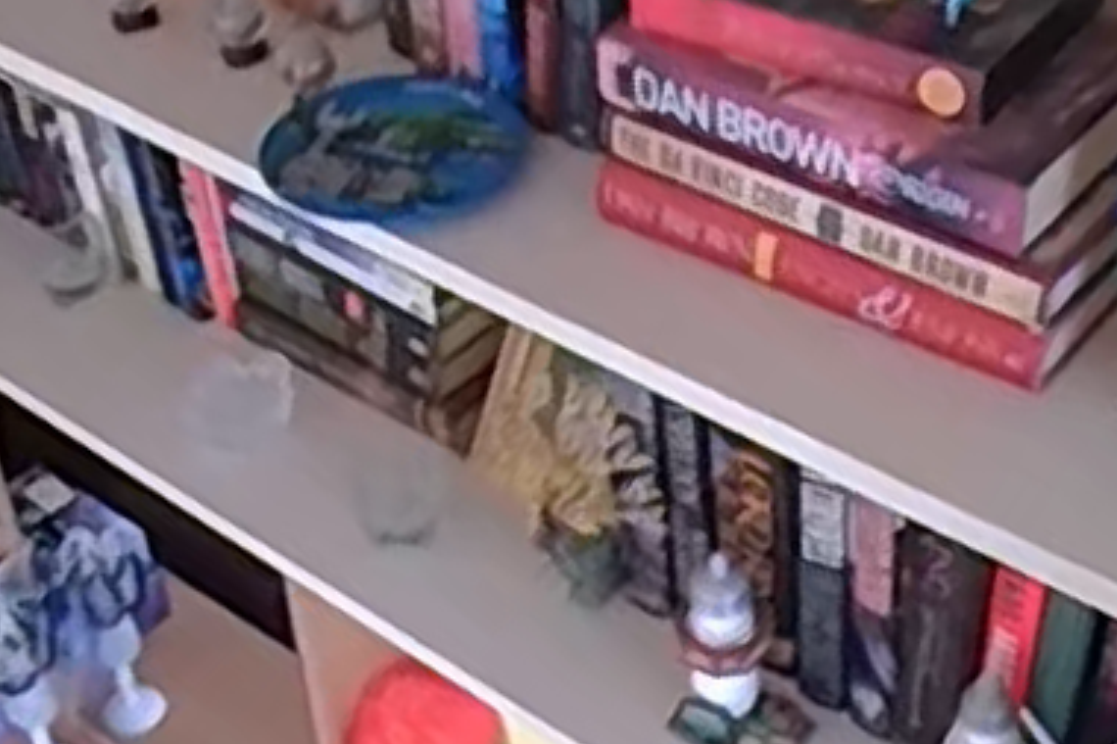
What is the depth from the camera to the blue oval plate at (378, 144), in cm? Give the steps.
Edge pixels: (257, 151), (531, 151)
Physical size across the view ≈ 14.9 cm
Size in pixels = 531 - 257 = 274 px
Focal length ≈ 1780 px
Depth = focal length * physical size / size in pixels = 1780 * 14.9 / 274 = 96.8 cm
